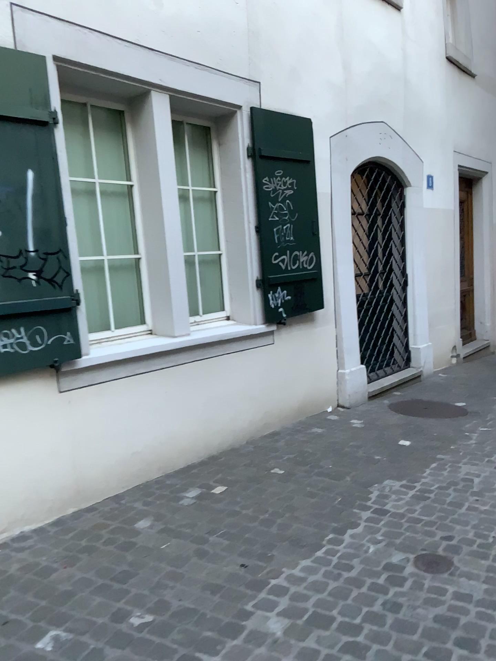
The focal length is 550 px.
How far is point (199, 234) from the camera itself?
173 inches

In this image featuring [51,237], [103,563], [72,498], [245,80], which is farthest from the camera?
[245,80]

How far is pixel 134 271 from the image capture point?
12.9 feet

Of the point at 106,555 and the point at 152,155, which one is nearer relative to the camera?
the point at 106,555

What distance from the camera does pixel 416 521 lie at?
113 inches

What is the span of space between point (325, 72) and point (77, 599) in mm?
4521

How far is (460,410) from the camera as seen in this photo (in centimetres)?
493

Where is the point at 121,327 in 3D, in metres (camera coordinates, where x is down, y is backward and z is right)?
(0.03, -3.89, -0.89)

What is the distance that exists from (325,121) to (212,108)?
48.8 inches

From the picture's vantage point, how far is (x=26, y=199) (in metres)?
2.88

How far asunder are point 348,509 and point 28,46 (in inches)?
120

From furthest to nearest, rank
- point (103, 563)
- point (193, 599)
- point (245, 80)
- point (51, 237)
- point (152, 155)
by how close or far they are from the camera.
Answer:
point (245, 80)
point (152, 155)
point (51, 237)
point (103, 563)
point (193, 599)

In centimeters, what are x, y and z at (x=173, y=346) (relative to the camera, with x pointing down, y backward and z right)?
(16, -380, -51)

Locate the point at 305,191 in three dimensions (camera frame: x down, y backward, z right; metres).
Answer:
(-1.14, -4.73, 0.50)

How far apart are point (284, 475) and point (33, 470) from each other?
154cm

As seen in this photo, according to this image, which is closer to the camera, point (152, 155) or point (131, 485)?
point (131, 485)

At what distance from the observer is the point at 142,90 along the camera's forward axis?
145 inches

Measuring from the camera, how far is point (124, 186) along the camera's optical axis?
383 cm

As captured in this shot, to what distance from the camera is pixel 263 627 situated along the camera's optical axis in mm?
2074

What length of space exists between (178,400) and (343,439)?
1.38 meters

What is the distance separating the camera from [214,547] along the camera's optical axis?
2680 millimetres

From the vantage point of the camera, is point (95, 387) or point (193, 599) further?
point (95, 387)

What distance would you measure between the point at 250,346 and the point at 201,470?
3.58 feet
